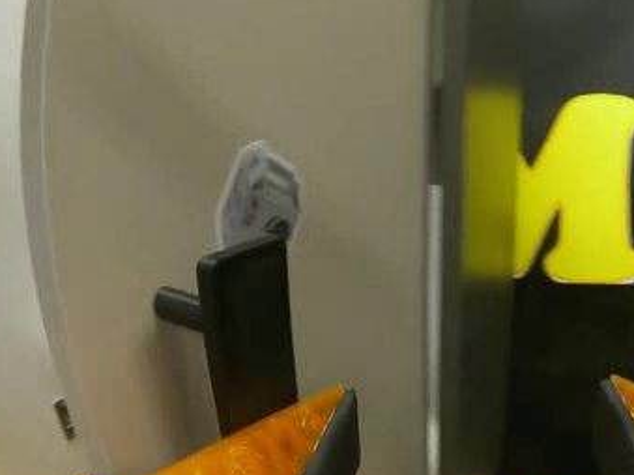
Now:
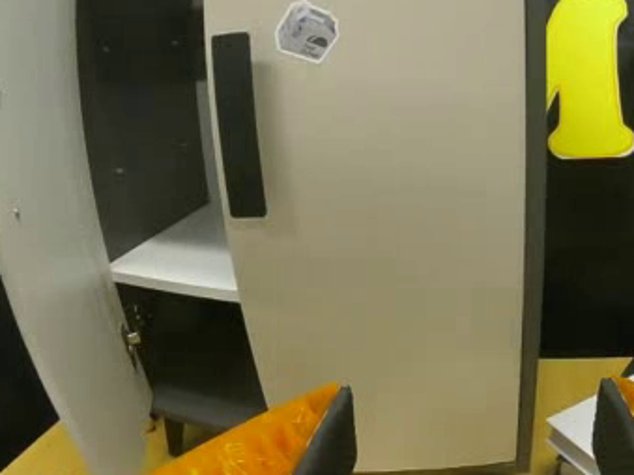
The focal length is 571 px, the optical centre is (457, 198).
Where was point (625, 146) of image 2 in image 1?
[633, 272]
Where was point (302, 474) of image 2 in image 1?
on the gripper
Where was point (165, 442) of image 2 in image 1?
out of view
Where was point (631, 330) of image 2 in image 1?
hidden
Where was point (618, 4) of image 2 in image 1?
out of view
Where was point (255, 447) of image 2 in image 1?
on the gripper
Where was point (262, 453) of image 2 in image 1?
on the gripper
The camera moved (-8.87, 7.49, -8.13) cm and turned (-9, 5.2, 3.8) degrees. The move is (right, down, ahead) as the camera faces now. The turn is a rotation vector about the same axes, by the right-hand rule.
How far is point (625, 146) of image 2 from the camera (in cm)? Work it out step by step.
Match in image 1: (633, 272)
Lens distortion: too large to triangulate
Estimated depth ≈ 88.8 cm
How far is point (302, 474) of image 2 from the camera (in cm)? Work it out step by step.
Match in image 1: it moves with the camera, so can't triangulate
Estimated depth ≈ 10.2 cm
